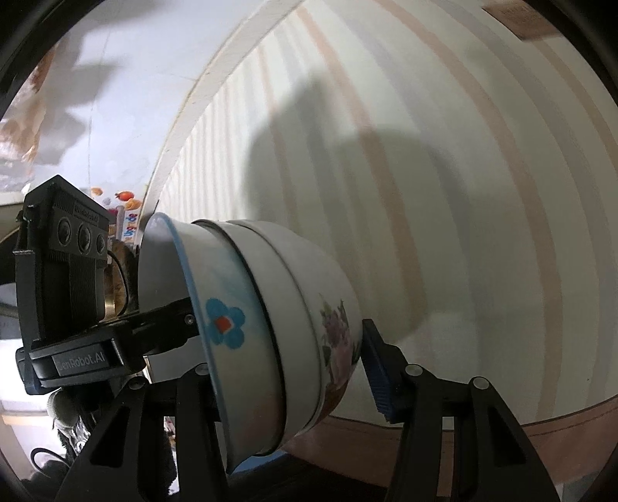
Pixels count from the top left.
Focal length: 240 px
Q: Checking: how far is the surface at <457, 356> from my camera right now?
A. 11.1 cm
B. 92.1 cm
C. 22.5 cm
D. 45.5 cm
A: A
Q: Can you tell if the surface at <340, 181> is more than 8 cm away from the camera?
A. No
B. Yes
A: B
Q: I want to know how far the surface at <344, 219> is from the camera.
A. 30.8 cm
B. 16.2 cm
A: B
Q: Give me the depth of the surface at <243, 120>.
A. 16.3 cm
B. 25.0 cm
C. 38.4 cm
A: B
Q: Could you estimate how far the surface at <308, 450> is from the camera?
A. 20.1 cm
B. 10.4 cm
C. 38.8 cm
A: A
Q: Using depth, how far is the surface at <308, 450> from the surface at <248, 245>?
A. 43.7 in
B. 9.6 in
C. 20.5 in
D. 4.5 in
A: B
